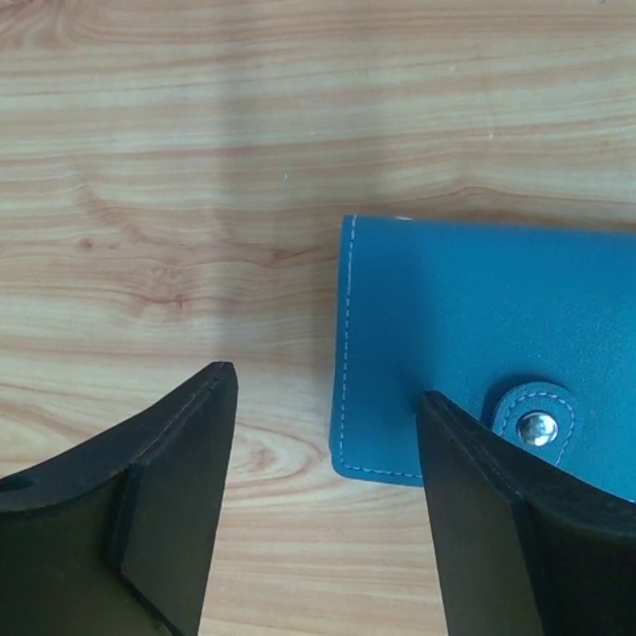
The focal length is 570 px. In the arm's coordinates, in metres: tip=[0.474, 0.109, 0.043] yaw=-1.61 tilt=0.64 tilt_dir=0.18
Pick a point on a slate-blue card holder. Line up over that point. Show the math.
Slate-blue card holder: pixel (608, 330)
Where the gripper would land: (331, 365)
Gap right in the picture ≈ 0.069 m
Gap up in the picture ≈ 0.022 m
Picture right, in the arm's axes = (cos(yaw), sin(yaw)) = (cos(-1.61), sin(-1.61)) = (-0.039, -0.999)
Picture up, in the arm's axes = (-sin(yaw), cos(yaw)) = (0.999, -0.039)
Move = gap right · picture right + gap up · picture up = 0.069 · (-0.039, -0.999) + 0.022 · (0.999, -0.039) = (0.019, -0.070) m
New position = tip + move = (0.474, 0.109) + (0.019, -0.070) = (0.493, 0.039) m
Length of the move = √(0.019² + (-0.070)²) = 0.073 m
Lined up to begin with (within 0.02 m)? 0.073 ≥ 0.02, so no
